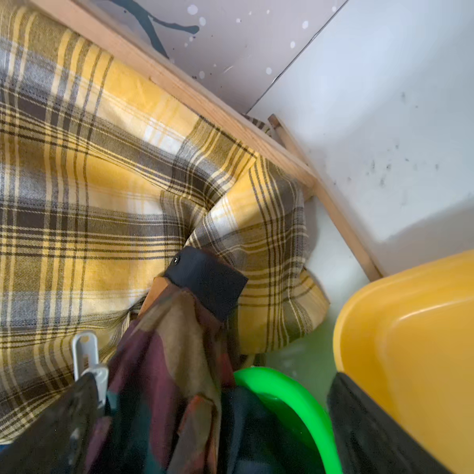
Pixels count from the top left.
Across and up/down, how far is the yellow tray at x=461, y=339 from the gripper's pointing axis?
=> 18.8 centimeters to the right; 6.9 centimeters down
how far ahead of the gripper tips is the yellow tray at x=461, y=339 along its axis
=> 8.6 centimeters
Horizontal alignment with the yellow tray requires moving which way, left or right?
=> Right
